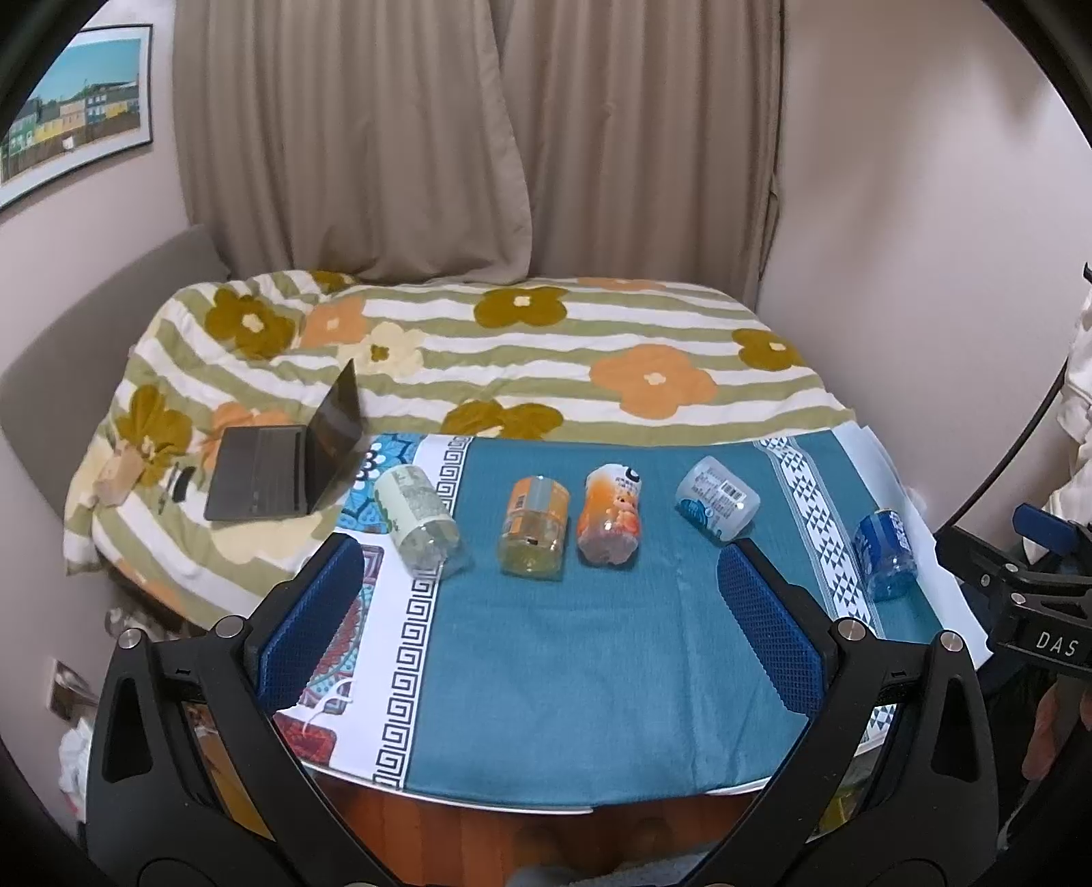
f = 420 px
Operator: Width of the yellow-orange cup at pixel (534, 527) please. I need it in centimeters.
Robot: 5.8 centimeters
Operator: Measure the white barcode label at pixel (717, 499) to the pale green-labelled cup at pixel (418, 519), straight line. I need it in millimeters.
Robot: 284 millimeters
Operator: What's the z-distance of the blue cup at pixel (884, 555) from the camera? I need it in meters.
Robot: 0.315 meters
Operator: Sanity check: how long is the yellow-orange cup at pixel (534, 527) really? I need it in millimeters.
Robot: 97 millimeters
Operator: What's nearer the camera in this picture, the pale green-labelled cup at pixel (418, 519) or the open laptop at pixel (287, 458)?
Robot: the pale green-labelled cup
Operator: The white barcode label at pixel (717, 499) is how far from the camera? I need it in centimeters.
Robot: 38.6 centimeters
